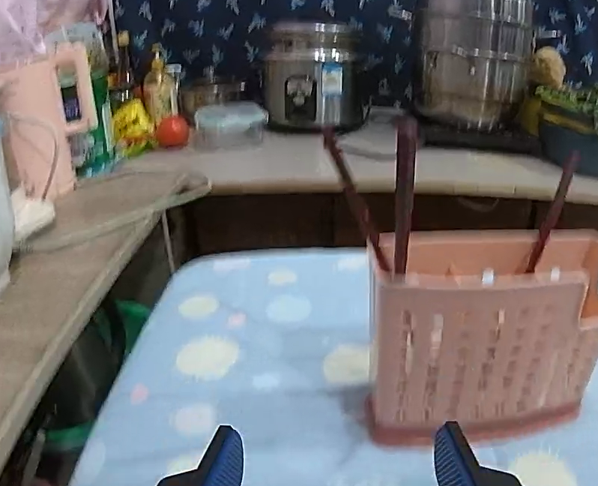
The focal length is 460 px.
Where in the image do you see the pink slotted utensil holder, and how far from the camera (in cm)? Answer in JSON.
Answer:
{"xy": [485, 343], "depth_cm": 27.4}

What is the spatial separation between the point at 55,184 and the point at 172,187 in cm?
21.3

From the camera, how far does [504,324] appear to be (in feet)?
0.872

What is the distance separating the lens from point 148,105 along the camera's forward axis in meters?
1.100

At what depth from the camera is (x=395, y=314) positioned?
271 millimetres

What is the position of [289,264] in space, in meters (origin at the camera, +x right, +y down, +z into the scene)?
(-0.012, 0.027, 0.591)

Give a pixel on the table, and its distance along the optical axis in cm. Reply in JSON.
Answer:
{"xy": [261, 306], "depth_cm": 50.5}

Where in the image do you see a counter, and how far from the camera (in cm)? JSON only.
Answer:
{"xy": [485, 175], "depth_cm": 80.7}

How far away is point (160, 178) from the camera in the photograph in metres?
0.737

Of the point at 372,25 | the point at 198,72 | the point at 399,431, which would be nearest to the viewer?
the point at 399,431

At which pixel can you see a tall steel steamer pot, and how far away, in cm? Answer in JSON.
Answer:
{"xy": [474, 51], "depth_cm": 85.1}

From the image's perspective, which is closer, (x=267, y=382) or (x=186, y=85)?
(x=267, y=382)

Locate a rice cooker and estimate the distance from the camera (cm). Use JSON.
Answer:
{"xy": [313, 81], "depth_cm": 97.7}

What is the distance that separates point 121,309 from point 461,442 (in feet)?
2.570

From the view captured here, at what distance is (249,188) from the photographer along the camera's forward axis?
0.775 meters

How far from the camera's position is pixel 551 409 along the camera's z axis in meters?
0.308

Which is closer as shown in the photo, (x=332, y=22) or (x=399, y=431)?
(x=399, y=431)

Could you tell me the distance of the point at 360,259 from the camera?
591 millimetres

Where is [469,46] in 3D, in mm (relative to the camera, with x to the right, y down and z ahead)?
(340, -420, 852)

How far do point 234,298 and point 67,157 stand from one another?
1.426ft

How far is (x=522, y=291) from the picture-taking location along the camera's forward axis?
256 millimetres

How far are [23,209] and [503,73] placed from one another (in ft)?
3.046
